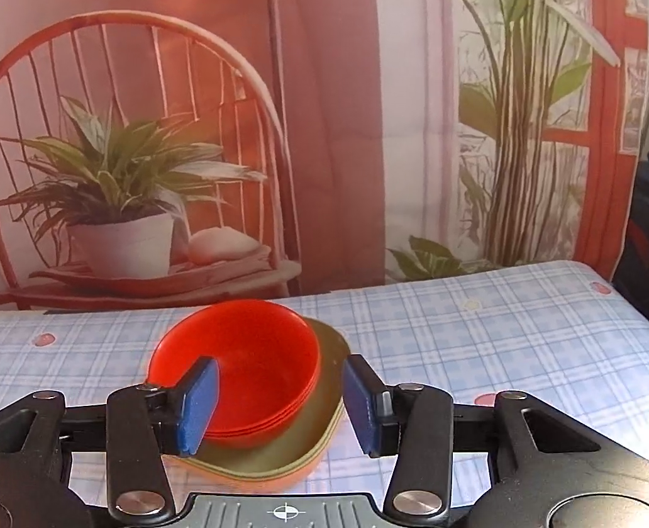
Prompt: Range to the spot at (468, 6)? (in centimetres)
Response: That's 45.5 cm.

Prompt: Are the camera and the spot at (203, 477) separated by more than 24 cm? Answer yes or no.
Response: yes

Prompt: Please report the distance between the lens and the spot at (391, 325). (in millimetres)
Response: I'd estimate 451 mm.

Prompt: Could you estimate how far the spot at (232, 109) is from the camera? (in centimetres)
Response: It's 49.4 cm away.

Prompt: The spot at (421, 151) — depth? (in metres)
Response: Roughly 0.549 m from the viewpoint.

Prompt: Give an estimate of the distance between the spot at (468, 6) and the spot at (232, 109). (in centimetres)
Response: Roughly 29.4 cm.

